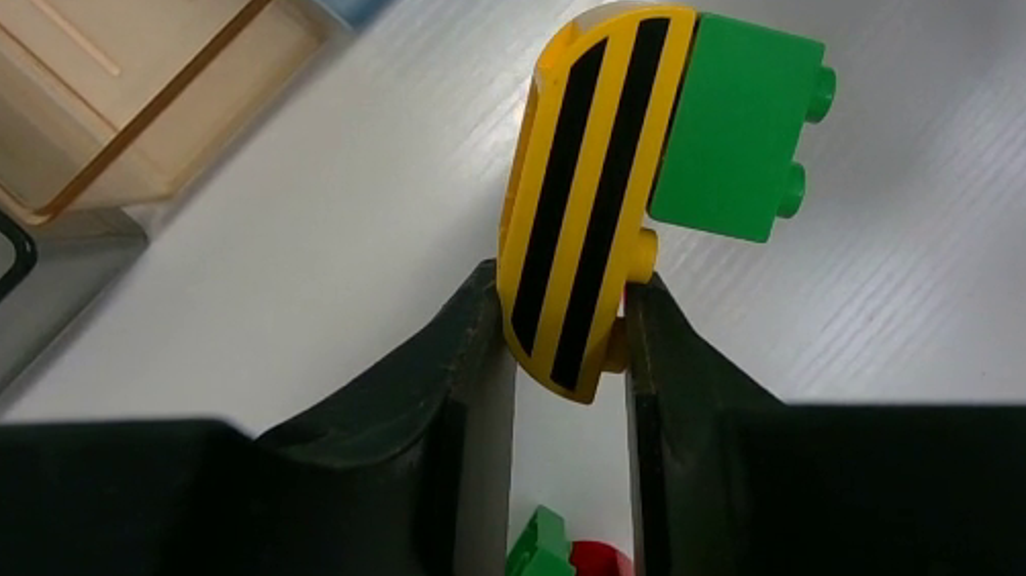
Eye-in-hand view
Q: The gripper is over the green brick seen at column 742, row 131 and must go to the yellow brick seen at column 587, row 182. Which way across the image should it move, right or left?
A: Left.
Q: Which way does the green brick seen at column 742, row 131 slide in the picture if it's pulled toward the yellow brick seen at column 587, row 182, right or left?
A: Left.
